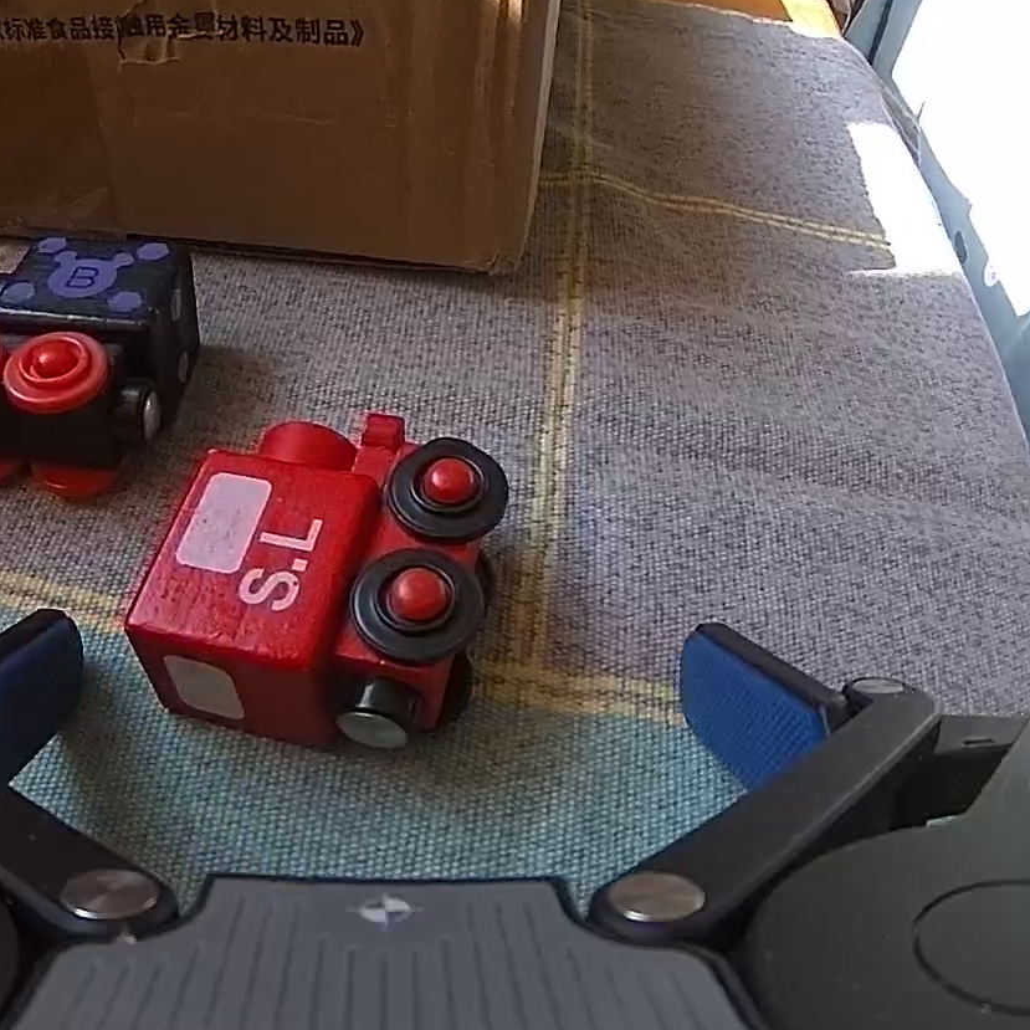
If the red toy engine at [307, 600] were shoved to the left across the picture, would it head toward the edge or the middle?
the edge
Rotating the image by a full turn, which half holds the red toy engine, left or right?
left
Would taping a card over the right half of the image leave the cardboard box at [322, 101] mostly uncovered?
yes
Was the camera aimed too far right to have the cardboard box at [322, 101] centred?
yes
